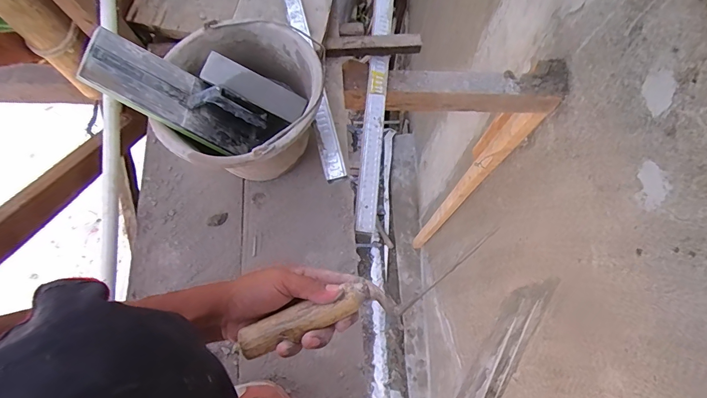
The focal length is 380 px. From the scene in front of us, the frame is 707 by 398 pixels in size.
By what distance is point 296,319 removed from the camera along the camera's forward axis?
1.246 ft

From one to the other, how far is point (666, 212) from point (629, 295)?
0.479ft

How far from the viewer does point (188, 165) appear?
69.4 cm

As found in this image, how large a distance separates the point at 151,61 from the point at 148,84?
46 millimetres

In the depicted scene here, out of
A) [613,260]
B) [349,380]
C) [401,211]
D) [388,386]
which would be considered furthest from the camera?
[401,211]

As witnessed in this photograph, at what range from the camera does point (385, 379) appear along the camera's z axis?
6.639 ft

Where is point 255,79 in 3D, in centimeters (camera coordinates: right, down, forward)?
(-15.5, -19.0, 60.6)

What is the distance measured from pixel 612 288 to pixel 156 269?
76.0cm

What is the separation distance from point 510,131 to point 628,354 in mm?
575

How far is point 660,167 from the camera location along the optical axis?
54.8 centimetres

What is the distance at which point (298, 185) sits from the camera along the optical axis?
0.688 m

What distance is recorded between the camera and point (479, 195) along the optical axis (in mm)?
1294

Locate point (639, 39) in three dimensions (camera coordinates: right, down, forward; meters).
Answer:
(0.453, -0.252, 0.605)

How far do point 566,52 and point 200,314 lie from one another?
33.48 inches

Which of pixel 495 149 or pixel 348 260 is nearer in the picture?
pixel 348 260

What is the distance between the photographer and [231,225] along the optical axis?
2.173 feet

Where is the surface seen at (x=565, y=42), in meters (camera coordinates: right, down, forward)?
(0.454, -0.335, 0.818)

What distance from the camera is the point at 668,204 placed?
1.744 feet

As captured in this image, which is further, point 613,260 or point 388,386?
point 388,386

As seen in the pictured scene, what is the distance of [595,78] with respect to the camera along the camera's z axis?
0.706 metres

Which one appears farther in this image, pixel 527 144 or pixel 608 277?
pixel 527 144

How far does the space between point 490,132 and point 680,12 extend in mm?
587

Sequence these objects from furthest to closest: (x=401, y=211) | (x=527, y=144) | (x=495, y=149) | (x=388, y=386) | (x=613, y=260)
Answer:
(x=401, y=211)
(x=388, y=386)
(x=495, y=149)
(x=527, y=144)
(x=613, y=260)
